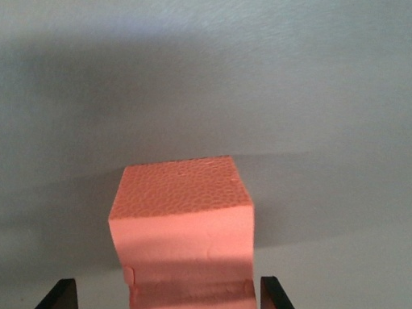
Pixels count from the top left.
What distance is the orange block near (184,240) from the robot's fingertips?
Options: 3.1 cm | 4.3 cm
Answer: 4.3 cm
